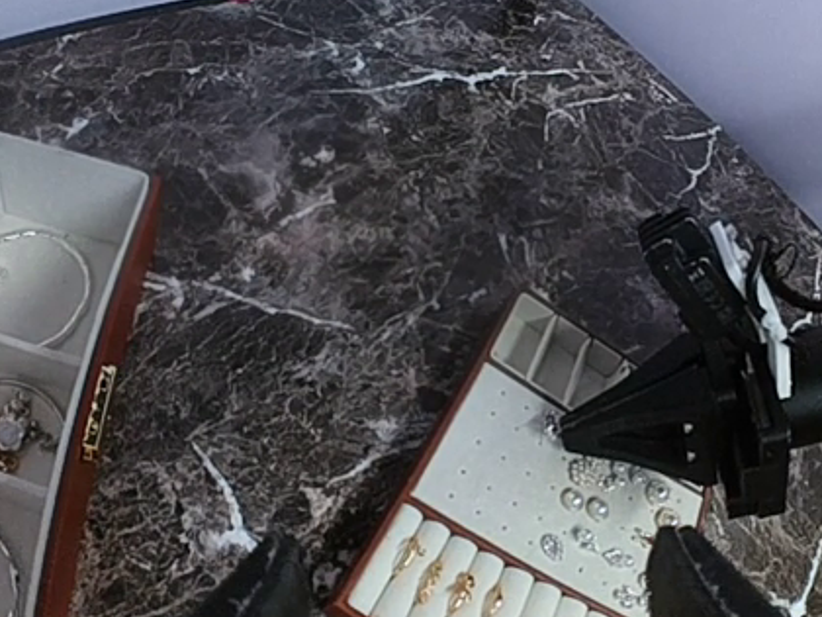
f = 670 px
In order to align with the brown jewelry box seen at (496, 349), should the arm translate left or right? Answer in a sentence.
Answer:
From the hand's current position, the brown jewelry box seen at (496, 349) is to the right.
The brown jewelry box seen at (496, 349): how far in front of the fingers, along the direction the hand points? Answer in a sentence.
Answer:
The approach-axis offset between the TCP and the brown jewelry box seen at (496, 349) is 22.7 cm.
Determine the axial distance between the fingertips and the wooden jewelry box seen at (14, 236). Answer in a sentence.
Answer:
Counting only the direction the gripper points, the wooden jewelry box seen at (14, 236) is ahead of the jaw tips by 19.0 cm.
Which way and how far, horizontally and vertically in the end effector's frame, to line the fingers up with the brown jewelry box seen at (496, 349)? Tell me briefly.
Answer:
You'd move 1.2 cm right and 12.2 cm down.
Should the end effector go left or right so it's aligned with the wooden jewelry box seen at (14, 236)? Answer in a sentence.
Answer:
To center on the wooden jewelry box seen at (14, 236), the arm must translate left.
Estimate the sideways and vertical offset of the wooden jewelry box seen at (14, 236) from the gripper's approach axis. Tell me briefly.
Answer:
You'd move 22.8 cm left and 4.0 cm down.
